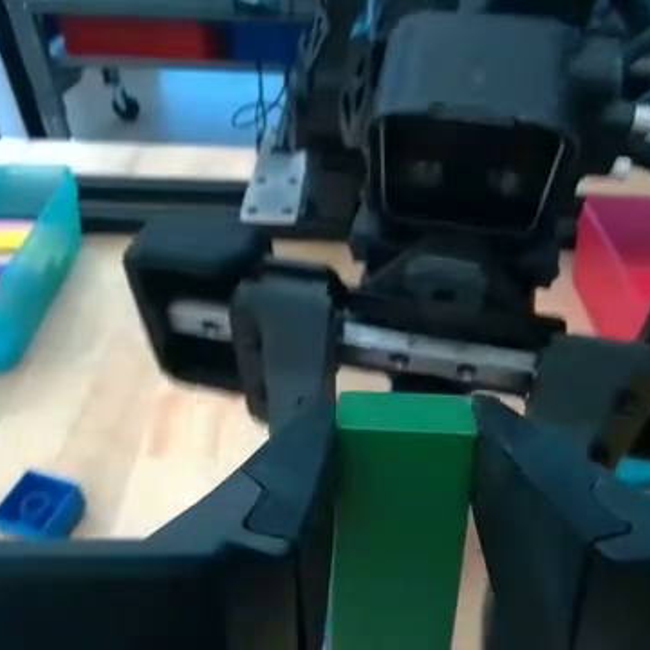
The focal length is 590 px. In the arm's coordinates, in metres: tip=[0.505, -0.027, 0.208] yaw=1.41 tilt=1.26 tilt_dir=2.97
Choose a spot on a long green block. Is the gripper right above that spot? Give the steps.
Long green block: pixel (399, 497)
Going straight down, the gripper lands at: (400, 433)
Gap right in the image ≈ -0.001 m
Gap up in the image ≈ -0.014 m
Image right, in the arm's axes = (cos(yaw), sin(yaw)) = (cos(1.41), sin(1.41)) = (0.160, 0.987)
Image up, in the arm's axes = (-sin(yaw), cos(yaw)) = (-0.987, 0.160)
Move = gap right × image right + gap up × image up = -0.001 × (0.160, 0.987) + (-0.014) × (-0.987, 0.160) = (0.014, -0.003) m
Goal = tip + move = (0.505, -0.027) + (0.014, -0.003) = (0.519, -0.030) m
Length of the move = √(0.014² + (-0.003)²) = 0.014 m
Lined up (within 0.02 m)? 0.014 < 0.02, so yes
